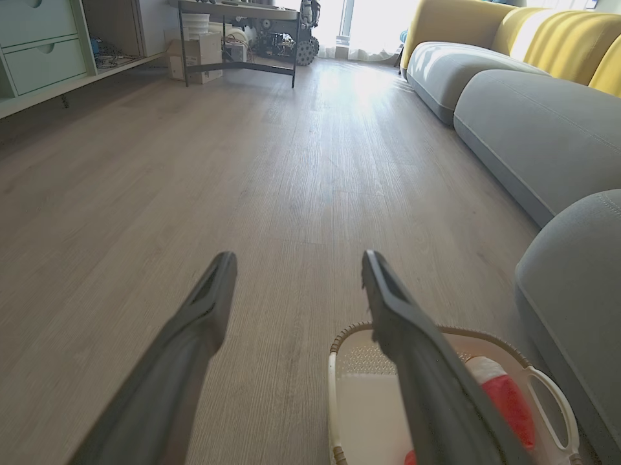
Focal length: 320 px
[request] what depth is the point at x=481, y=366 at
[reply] From where the picture was taken, the point at x=481, y=366 is about 0.46 metres away.
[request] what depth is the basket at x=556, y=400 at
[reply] Relative to the camera, the basket at x=556, y=400 sits at a depth of 0.41 metres.
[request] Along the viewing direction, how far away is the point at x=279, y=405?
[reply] From where the picture was taken, the point at x=279, y=405 is about 0.53 metres away.
